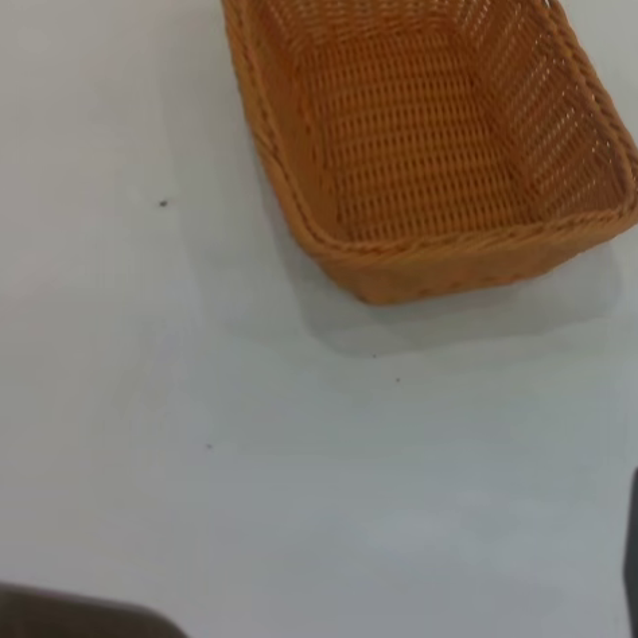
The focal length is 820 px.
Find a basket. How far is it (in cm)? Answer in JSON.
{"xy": [446, 147], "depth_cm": 56.2}
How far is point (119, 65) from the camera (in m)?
0.590
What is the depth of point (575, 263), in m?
0.529
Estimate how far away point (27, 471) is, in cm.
43.2
